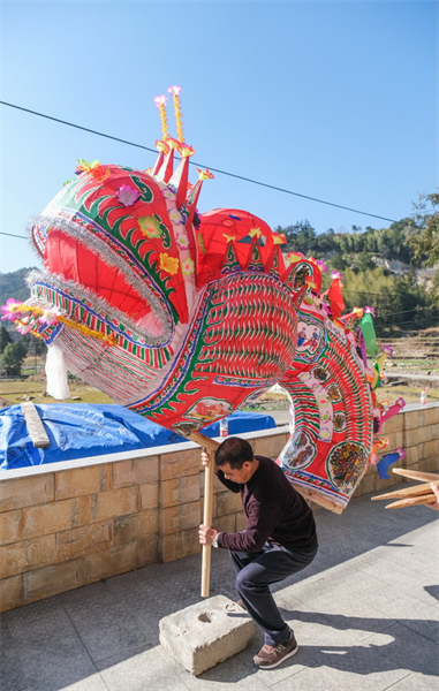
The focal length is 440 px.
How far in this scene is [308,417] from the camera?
2.79 m

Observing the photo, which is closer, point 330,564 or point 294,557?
point 294,557

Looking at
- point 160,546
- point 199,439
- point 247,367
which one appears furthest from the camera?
point 160,546

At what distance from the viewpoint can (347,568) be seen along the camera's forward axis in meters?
3.27

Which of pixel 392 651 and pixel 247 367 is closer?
pixel 247 367

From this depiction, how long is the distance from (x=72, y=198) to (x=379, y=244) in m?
79.8

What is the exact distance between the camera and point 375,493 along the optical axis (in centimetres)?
502

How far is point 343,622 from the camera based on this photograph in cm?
259

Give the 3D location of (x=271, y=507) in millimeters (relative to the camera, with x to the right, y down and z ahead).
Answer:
(250, 780, 2102)

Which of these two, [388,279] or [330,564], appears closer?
[330,564]

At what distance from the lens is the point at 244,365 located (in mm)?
1938

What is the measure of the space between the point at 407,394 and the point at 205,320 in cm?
1602

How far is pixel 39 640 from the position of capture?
2.40m

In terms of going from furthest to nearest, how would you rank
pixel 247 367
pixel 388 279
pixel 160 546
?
pixel 388 279 → pixel 160 546 → pixel 247 367

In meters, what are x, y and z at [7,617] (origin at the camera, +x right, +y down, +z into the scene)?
(-1.26, 1.62, 2.59)

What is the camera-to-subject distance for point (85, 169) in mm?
1600

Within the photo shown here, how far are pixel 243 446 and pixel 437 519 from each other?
3.11 meters

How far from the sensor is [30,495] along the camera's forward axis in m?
2.69

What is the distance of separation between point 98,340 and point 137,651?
177cm

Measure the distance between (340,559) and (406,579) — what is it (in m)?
0.49

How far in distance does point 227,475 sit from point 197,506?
1.41 meters

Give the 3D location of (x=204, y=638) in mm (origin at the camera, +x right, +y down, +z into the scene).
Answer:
(-76, 1486, 2209)

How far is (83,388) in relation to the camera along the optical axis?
13820 millimetres
